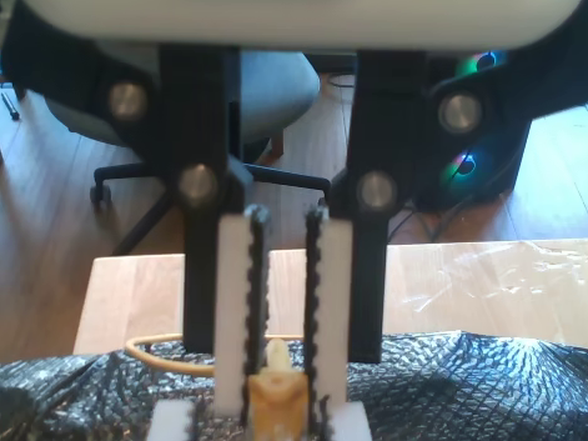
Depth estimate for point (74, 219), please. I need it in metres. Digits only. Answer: 1.98
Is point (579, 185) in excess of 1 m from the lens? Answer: Yes
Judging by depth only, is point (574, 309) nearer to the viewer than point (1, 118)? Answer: Yes
